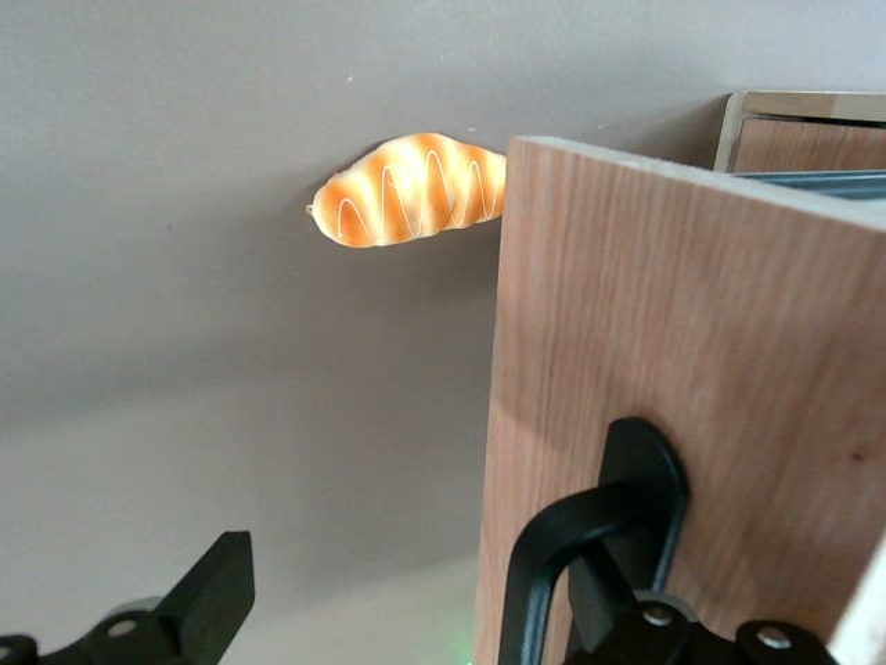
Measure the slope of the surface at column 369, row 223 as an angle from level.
Approx. 12°.
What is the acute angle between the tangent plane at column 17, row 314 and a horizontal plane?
Approx. 0°.
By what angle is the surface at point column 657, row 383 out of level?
Approx. 86°.
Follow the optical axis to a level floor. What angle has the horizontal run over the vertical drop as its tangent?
Approx. 31°.
